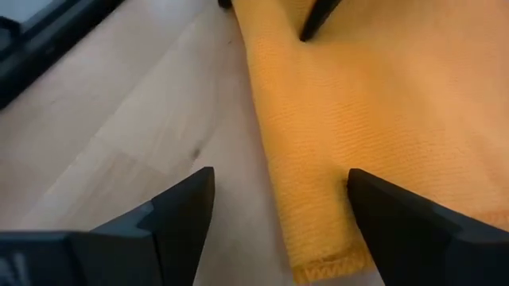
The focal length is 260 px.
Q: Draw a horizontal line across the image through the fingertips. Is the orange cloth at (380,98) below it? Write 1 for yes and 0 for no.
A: 0
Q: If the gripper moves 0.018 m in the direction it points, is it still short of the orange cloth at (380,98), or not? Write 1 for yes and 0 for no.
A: 1
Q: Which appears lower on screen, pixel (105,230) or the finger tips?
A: pixel (105,230)
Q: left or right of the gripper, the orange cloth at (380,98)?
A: right
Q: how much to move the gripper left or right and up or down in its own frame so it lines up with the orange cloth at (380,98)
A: 0.051 m to the right and 0.032 m up
